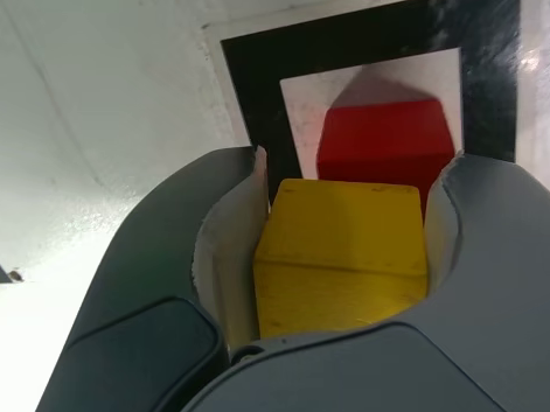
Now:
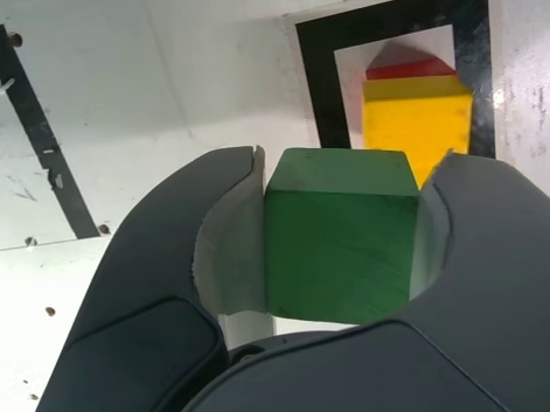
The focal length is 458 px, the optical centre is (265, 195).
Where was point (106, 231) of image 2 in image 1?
[19, 278]
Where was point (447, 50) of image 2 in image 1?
[450, 87]
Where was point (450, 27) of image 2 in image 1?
[456, 52]
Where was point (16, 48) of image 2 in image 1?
out of view
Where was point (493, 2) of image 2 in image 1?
[528, 15]
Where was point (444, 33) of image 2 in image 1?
[446, 61]
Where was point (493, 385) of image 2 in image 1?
on the gripper
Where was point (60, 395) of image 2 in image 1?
on the gripper
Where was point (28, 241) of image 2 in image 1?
out of view
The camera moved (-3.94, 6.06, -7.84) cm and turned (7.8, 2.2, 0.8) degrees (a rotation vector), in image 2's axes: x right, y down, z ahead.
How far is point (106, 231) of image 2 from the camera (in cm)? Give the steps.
Match in image 1: (19, 278)
Lens distortion: small
Without the rotation = (19, 278) rotated by (-7.8, -2.2, -0.8) degrees = (-12, 351)
Disparity in y = 351 - 231 = 120 px
Pixels from centre = 351 - 195 = 156 px
Depth = (focal length · move down - pixels from centre · move ahead) / disparity = (458 · 6.06 - 156 · (-7.84)) / 120 = (2775.48 - (-1223.04)) / 120 = 3998.52 / 120 = 33.3 cm
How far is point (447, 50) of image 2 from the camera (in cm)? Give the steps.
Match in image 1: (450, 87)
Lens distortion: small
Without the rotation = (450, 87) rotated by (-7.8, -2.2, -0.8) degrees = (425, 150)
Disparity in y = 150 - 50 = 100 px
Pixels from centre = 150 - 195 = -45 px
Depth = (focal length · move down - pixels from centre · move ahead) / disparity = (458 · 6.06 - (-45) · (-7.84)) / 100 = (2775.48 - 352.8) / 100 = 2422.68 / 100 = 24.2 cm
